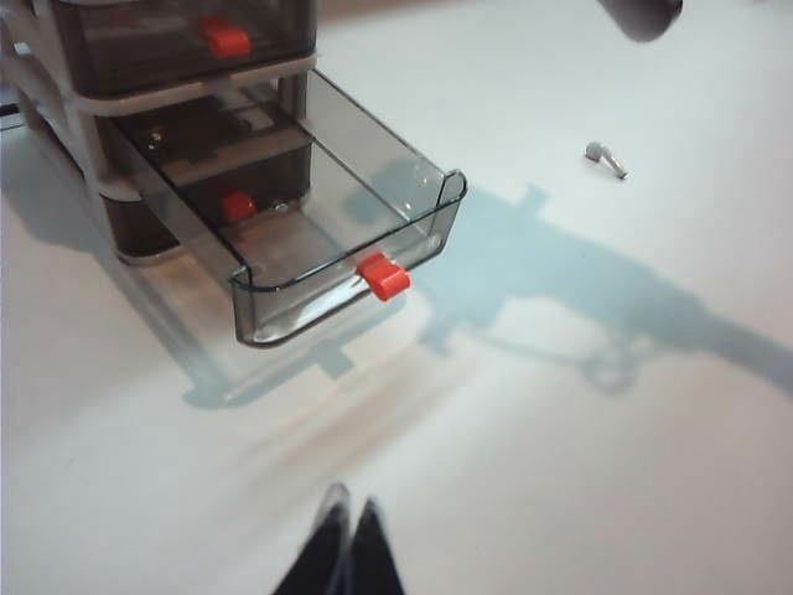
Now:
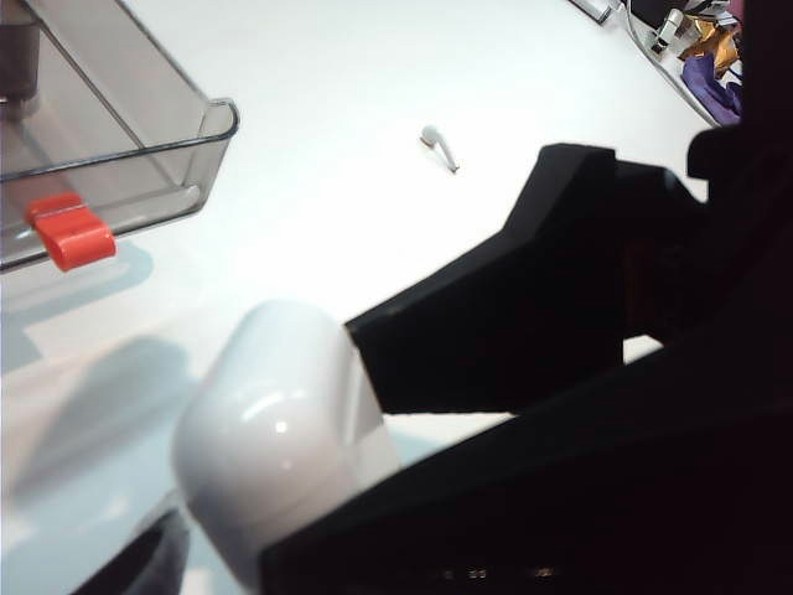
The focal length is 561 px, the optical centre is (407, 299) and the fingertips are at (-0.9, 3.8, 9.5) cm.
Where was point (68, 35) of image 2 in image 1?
[332, 142]
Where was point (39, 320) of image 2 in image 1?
[347, 341]
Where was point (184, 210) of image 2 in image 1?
[432, 252]
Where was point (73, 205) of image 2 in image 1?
[381, 258]
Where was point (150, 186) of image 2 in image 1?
[410, 239]
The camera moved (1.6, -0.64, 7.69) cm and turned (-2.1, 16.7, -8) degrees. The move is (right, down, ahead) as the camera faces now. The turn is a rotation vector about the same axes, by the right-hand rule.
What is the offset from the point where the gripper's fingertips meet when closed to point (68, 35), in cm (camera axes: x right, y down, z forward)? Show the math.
Match in image 1: (332, 142)
Lens distortion: small
Corrected for the turn = (332, 142) rotated by (2.1, -16.7, 8) degrees = (180, 84)
Shift in x = 180 - 68 = 112 px
Pixels from centre = 180 - 407 = -227 px
Depth = (focal length * move right - pixels from centre * move ahead) / shift = (561 * 1.6 - (-227) * 7.69) / 112 = (897.6 - (-1745.63)) / 112 = 2643.23 / 112 = 23.6 cm
Right of the camera = (x - centre x) * depth / focal length = (68 - 407) * 23.6 / 561 = -14.3 cm
Down from the camera = (y - centre y) * depth / focal length = (35 - 299) * 23.6 / 561 = -11.1 cm
From the fingertips = (right, down, depth) - fingertips = (-14.3, -11.1, 23.6) - (-0.9, 3.8, 9.5) = (-13.4, -14.9, 14.1) cm
Would closing now pinch that exact spot? no
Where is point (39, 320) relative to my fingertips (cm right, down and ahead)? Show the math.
Match in image 1: (347, 341)
Lens distortion: small
Corrected for the turn = (347, 341) rotated by (2.1, -16.7, 8) degrees = (168, 301)
Shift in x = 168 - 39 = 129 px
Pixels from centre = 168 - 407 = -239 px
Depth = (focal length * move right - pixels from centre * move ahead) / shift = (561 * 1.6 - (-239) * 7.69) / 129 = (897.6 - (-1837.91)) / 129 = 2735.51 / 129 = 21.2 cm
Right of the camera = (x - centre x) * depth / focal length = (39 - 407) * 21.2 / 561 = -13.9 cm
Down from the camera = (y - centre y) * depth / focal length = (320 - 299) * 21.2 / 561 = 0.8 cm
From the fingertips = (right, down, depth) - fingertips = (-13.9, 0.8, 21.2) - (-0.9, 3.8, 9.5) = (-13.0, -3.0, 11.7) cm
Would closing now pinch that exact spot? no
